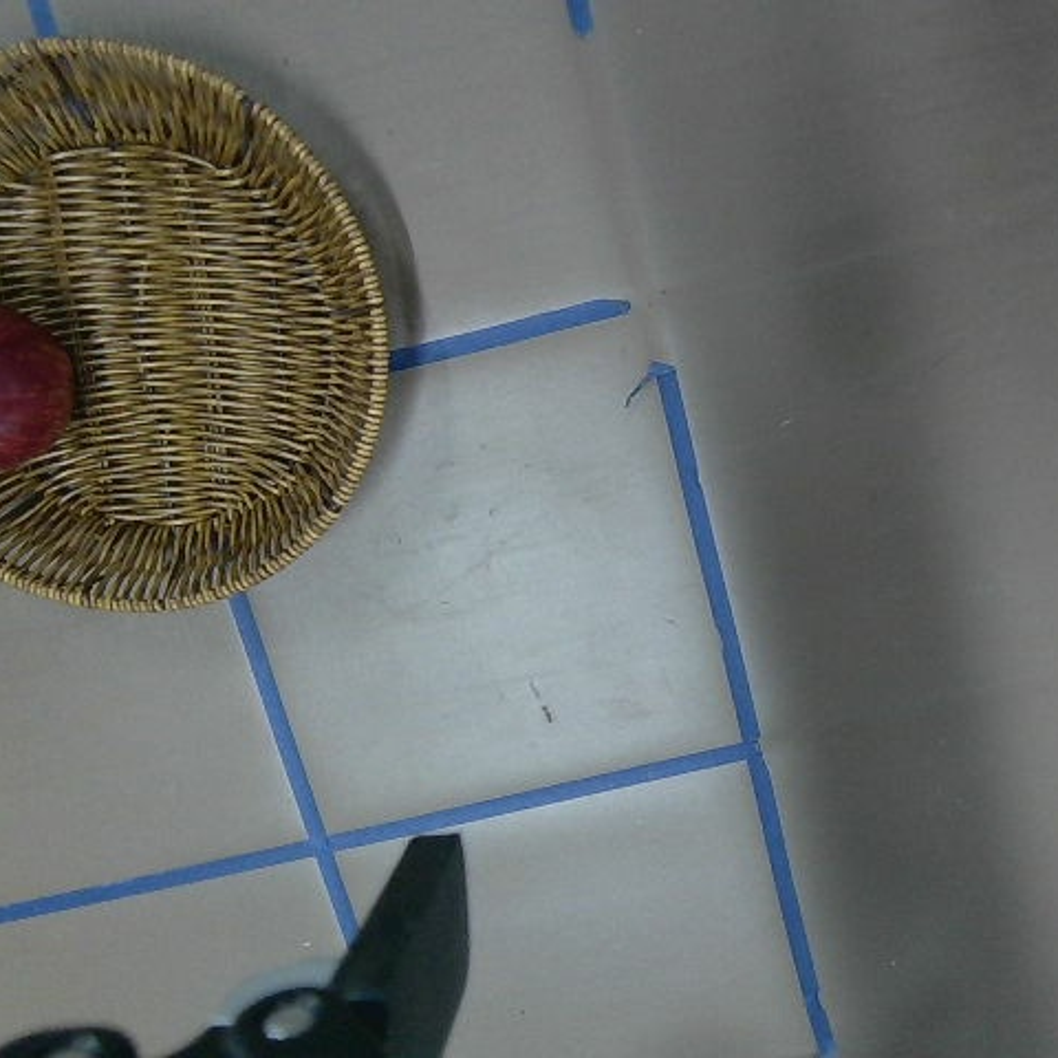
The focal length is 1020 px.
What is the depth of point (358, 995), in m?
0.111
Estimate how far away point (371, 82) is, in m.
0.463
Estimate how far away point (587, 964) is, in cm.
55.5
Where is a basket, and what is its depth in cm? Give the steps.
Pixel: (148, 214)
Edges: (175, 58), (175, 607)
Size in the image = 607 − 58 = 549 px
True size ≈ 24.1 cm
Depth = focal length × true size / size in the image = 1020 × 24.1 / 549 = 44.8 cm
